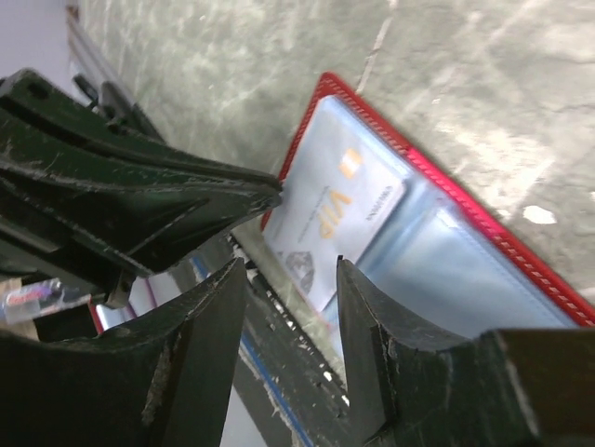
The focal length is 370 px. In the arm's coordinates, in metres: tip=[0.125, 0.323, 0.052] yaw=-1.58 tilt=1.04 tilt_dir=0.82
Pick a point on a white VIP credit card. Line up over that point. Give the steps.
White VIP credit card: at (344, 185)
Going straight down, the gripper lands at: (342, 252)
Offset right in the image ≈ 0.001 m
Offset up in the image ≈ 0.031 m
Image right, in the arm's axes = (cos(yaw), sin(yaw)) = (cos(-1.58), sin(-1.58)) = (-0.009, -1.000)
Image up, in the arm's axes = (-sin(yaw), cos(yaw)) = (1.000, -0.009)
Move = offset right × image right + offset up × image up = 0.001 × (-0.009, -1.000) + 0.031 × (1.000, -0.009) = (0.031, -0.001) m
New position = tip + move = (0.125, 0.323) + (0.031, -0.001) = (0.156, 0.322) m
Distance to move = √(0.031² + (-0.001)²) = 0.031 m
Lined up already (within 0.02 m)? 0.031 ≥ 0.02, so no
